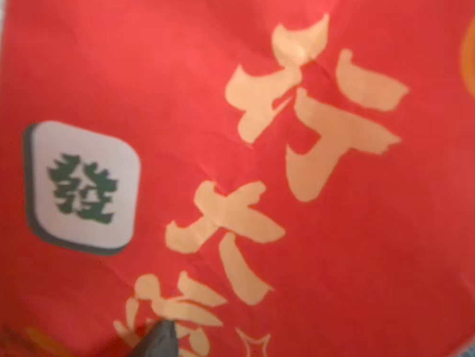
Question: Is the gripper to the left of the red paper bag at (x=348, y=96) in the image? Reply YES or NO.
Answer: YES

